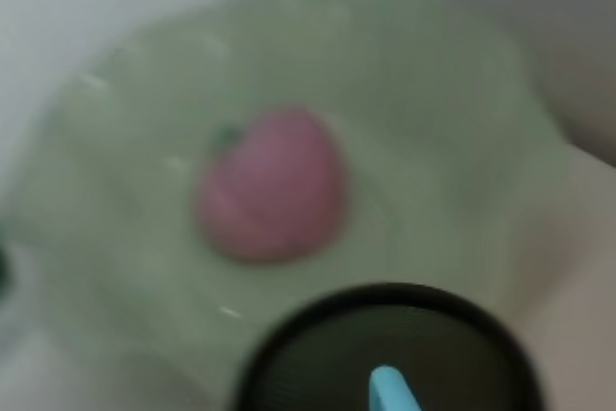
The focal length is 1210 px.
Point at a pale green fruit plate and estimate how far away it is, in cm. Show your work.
Pixel: (452, 145)
Opposite edges: (38, 260), (537, 94)
Size in the image = √((537 − 38)² + (260 − 94)²) = 526 px
Actual size ≈ 20.7 cm
Distance = focal length × actual size ÷ size in the image = 1210 × 20.7 ÷ 526 = 47.6 cm
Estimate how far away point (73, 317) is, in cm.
48.6
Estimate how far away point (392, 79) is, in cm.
52.2
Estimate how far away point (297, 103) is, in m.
0.543
